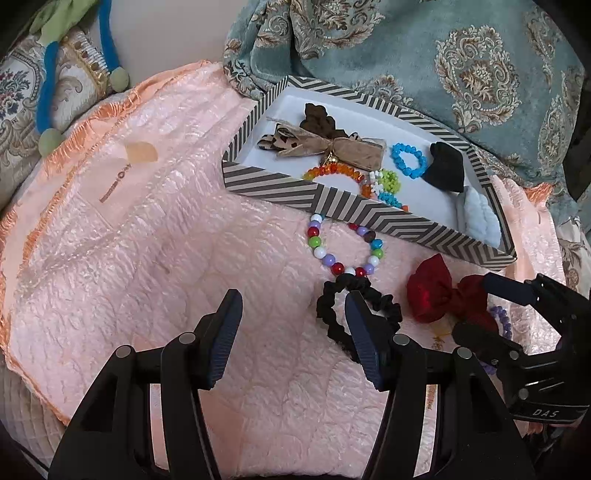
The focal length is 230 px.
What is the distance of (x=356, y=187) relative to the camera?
220 millimetres

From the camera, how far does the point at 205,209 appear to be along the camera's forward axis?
0.185 meters

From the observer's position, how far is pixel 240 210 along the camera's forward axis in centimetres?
19.0

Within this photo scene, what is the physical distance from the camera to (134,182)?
0.201 meters

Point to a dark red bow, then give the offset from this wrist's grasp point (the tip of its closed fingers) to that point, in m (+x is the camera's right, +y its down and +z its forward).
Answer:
[443, 291], offset (0.120, 0.005, 0.019)

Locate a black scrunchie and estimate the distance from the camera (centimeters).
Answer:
[328, 309], 14.8 centimeters

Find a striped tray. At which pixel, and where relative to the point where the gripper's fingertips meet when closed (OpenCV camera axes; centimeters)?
[343, 206], offset (4.1, -6.3, 4.6)

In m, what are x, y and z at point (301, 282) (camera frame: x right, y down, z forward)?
(0.006, 0.030, 0.164)

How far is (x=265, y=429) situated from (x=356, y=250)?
0.154 m

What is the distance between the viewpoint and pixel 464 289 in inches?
5.95

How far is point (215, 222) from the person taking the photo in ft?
0.593

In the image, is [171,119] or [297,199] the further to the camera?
[171,119]

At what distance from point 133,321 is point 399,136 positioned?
0.388m

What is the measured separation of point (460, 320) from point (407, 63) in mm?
400

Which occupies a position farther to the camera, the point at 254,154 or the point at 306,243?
the point at 254,154

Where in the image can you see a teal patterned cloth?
(424, 48)

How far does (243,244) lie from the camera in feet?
0.568

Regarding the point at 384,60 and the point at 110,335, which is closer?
the point at 110,335

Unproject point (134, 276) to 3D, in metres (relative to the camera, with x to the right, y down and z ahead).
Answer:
(-0.115, 0.025, 0.136)

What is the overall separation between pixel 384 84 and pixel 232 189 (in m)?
0.329

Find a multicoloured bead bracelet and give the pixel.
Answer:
(345, 245)

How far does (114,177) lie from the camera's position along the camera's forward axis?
0.659 feet
